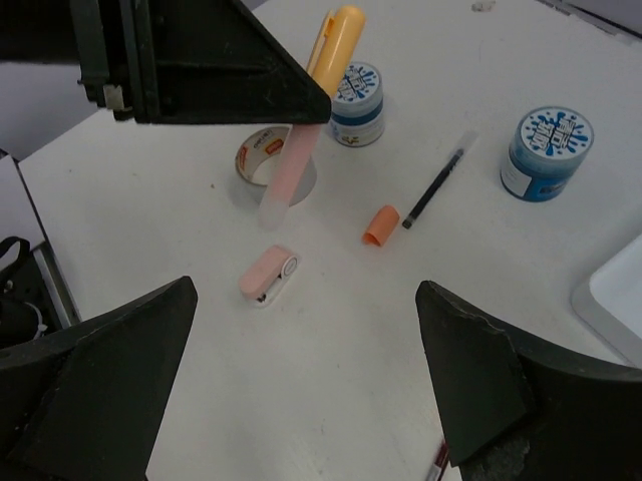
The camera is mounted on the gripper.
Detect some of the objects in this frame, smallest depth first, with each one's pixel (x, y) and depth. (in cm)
- orange pen cap: [337, 39], 18.1 cm
- white plastic tray: [610, 301], 34.5 cm
- blue jar: [548, 145], 34.7 cm
- pink stapler: [260, 285], 37.6 cm
- blue jar: [357, 118], 42.5 cm
- black pen: [468, 138], 44.7 cm
- roll of tape: [256, 160], 47.5 cm

